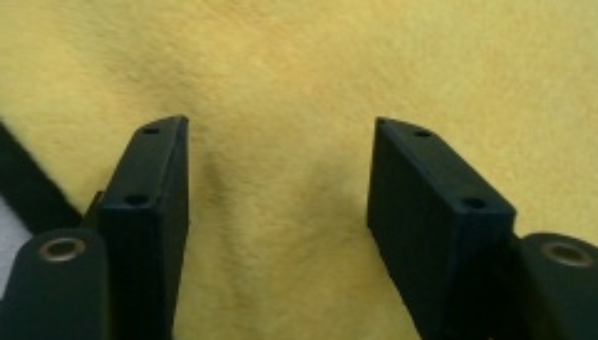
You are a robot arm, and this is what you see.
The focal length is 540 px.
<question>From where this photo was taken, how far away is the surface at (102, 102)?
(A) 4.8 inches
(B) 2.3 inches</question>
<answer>A</answer>
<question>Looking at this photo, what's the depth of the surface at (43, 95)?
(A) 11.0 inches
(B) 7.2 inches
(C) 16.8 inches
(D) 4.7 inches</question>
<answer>D</answer>
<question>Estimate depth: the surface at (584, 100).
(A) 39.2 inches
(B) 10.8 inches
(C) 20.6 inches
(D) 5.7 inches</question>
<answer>D</answer>
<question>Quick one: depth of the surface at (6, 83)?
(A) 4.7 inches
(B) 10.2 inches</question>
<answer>A</answer>
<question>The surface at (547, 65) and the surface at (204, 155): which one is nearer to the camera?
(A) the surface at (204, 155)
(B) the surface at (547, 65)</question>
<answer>A</answer>
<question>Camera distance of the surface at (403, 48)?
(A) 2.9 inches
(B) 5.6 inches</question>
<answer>B</answer>
